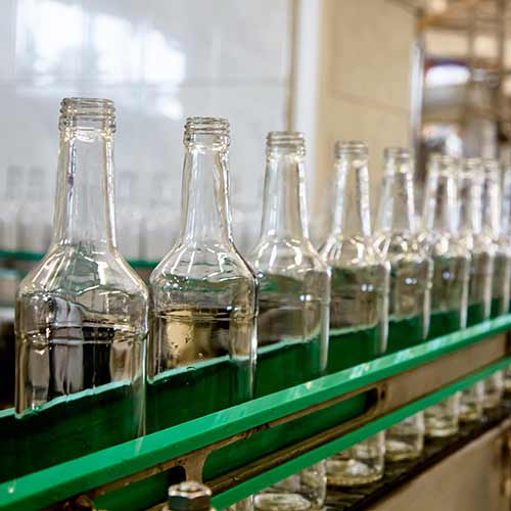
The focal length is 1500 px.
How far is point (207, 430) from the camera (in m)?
0.832
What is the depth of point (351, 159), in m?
1.129
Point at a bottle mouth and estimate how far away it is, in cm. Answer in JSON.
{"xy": [87, 112], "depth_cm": 83.6}
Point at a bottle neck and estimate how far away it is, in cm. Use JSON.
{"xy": [85, 188], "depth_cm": 84.4}
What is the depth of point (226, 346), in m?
0.916
